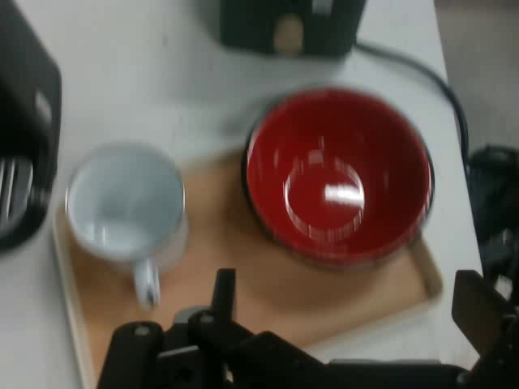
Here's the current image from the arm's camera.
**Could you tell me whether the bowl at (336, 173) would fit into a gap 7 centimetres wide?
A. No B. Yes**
A.

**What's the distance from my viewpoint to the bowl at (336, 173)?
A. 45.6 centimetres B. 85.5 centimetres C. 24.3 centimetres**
A.

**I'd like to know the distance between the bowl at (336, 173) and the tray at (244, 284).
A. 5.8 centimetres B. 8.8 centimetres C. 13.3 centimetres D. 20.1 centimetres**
C.

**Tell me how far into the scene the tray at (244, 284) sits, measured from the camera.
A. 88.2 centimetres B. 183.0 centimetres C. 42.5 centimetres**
C.

